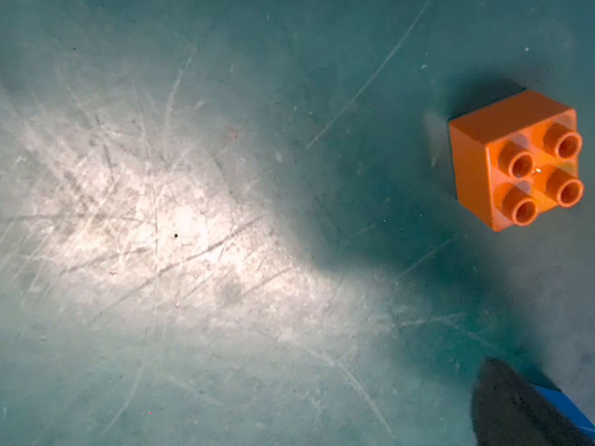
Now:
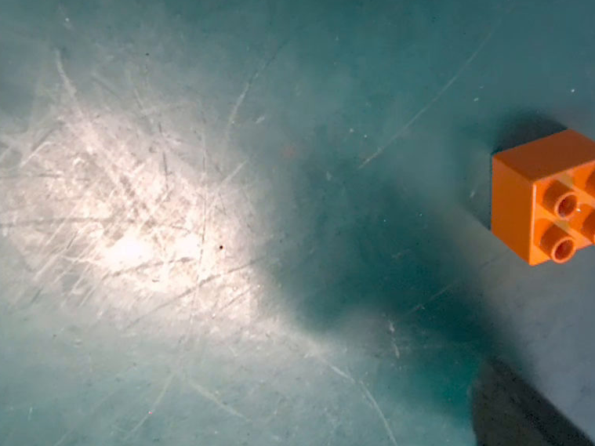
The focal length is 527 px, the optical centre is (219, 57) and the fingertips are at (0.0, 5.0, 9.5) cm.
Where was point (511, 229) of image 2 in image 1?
[473, 195]
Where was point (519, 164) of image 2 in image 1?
[473, 128]
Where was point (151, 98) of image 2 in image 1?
[85, 92]
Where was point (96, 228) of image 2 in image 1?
[46, 225]
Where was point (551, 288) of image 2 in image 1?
[531, 255]
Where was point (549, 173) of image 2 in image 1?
[501, 135]
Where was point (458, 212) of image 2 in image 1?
[421, 183]
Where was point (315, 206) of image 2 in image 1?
[268, 187]
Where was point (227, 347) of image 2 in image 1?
[196, 335]
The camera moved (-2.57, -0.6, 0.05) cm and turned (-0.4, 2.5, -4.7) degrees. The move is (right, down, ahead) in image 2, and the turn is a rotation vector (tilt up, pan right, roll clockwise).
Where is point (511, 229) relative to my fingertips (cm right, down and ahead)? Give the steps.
Same point in image 1: (473, 195)
Lens distortion: small
Without the rotation = (473, 195) rotated by (0.4, -2.5, 4.7) degrees = (433, 207)
Parallax in x = 433 - 511 = -78 px
Pixels from centre = 433 - 219 = 214 px
Depth = (focal length * move right - pixels from centre * move ahead) / parallax = (527 * (-2.57) - 214 * 0.05) / (-78) = (-1354.39 - 10.7) / (-78) = -1365.09 / (-78) = 17.5 cm
Right of the camera ≈ 9.8 cm
Down from the camera ≈ 5.3 cm
Offset = (right, down, depth) - fingertips = (9.8, 5.3, 17.5) - (0.0, 5.0, 9.5) = (9.8, 0.3, 8.0) cm
Between the fingers? no
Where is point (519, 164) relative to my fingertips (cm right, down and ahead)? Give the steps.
Same point in image 1: (473, 128)
Lens distortion: small
Without the rotation = (473, 128) rotated by (0.4, -2.5, 4.7) degrees = (439, 142)
Parallax in x = 439 - 519 = -80 px
Pixels from centre = 439 - 219 = 220 px
Depth = (focal length * move right - pixels from centre * move ahead) / parallax = (527 * (-2.57) - 220 * 0.05) / (-80) = (-1354.39 - 11) / (-80) = -1365.39 / (-80) = 17.1 cm
Right of the camera ≈ 9.8 cm
Down from the camera ≈ 3.2 cm
Offset = (right, down, depth) - fingertips = (9.8, 3.2, 17.1) - (0.0, 5.0, 9.5) = (9.8, -1.8, 7.6) cm
Between the fingers? no
